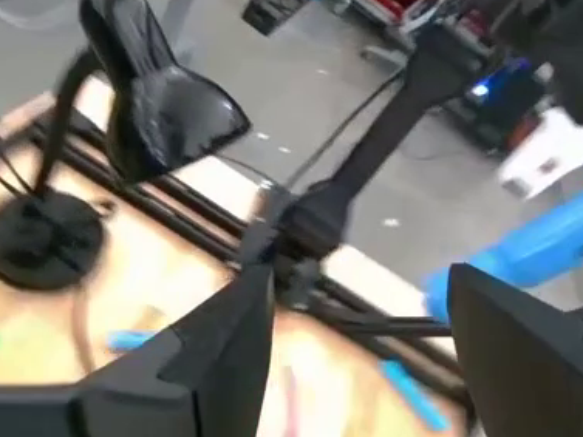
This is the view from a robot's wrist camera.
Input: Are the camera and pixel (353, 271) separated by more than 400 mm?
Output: yes
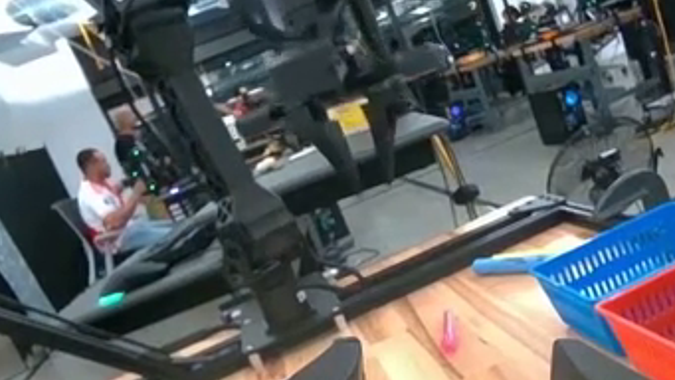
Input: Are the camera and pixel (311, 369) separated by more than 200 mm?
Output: no
